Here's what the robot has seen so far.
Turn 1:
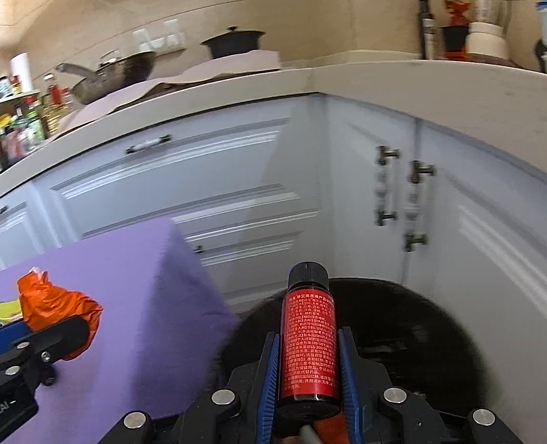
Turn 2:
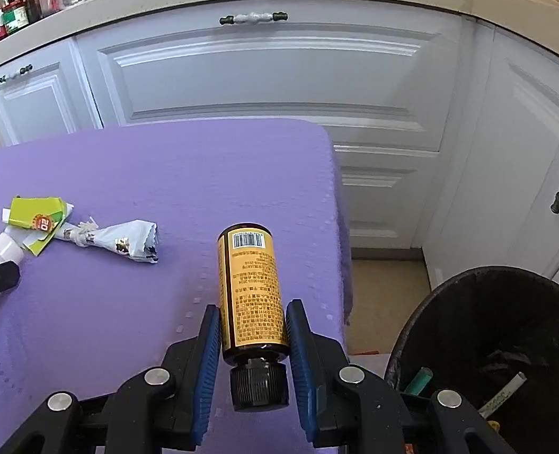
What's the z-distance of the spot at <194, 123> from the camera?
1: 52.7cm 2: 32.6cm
2
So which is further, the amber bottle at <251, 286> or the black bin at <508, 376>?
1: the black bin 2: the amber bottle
1
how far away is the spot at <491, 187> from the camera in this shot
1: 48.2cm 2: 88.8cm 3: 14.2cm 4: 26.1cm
1
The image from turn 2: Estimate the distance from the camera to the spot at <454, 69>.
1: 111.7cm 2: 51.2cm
2
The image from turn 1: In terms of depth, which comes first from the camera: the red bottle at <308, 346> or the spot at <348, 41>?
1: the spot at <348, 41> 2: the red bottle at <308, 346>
2
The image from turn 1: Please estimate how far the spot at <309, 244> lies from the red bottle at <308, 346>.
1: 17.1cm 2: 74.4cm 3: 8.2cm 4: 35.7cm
2
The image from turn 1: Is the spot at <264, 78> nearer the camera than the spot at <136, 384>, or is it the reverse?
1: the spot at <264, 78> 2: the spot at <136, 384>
2
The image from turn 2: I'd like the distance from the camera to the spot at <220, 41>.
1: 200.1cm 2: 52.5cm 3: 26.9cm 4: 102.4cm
2
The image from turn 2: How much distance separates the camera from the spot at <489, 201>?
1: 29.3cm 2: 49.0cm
2
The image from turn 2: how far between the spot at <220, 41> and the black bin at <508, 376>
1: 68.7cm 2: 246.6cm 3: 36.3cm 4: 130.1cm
1
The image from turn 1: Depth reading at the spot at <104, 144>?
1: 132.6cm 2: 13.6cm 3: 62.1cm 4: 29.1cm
3
